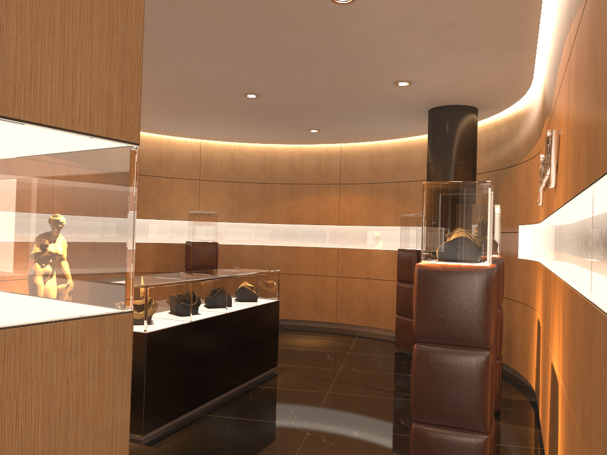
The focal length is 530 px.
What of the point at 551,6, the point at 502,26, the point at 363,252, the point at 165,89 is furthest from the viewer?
the point at 363,252

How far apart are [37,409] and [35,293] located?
9.3 inches

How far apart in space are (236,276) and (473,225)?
2.90 meters

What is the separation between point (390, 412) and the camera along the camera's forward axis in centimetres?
498

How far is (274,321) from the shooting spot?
6296mm

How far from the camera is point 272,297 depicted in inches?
246

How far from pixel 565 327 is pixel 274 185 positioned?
24.5ft

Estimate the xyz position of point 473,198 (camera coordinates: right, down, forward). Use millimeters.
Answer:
(1015, -171, 3132)

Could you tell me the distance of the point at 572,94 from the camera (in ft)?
8.22

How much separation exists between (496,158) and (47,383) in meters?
6.82

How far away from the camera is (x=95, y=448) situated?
118cm

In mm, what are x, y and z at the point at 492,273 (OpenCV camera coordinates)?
(1098, 267, 3056)

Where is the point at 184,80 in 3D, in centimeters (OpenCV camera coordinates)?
(-130, -161, 576)

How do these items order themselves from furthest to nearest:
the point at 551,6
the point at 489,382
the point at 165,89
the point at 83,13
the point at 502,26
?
1. the point at 165,89
2. the point at 502,26
3. the point at 551,6
4. the point at 489,382
5. the point at 83,13

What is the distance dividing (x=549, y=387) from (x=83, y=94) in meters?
3.51

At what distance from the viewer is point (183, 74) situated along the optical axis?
5563 mm

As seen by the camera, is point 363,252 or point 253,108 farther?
point 363,252

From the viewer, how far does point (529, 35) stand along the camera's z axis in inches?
167

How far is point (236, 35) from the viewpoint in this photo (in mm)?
4408

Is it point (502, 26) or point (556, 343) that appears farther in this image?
point (502, 26)

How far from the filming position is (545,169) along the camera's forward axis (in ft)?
12.5

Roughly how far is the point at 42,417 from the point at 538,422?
4.82 meters

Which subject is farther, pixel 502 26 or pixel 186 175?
pixel 186 175
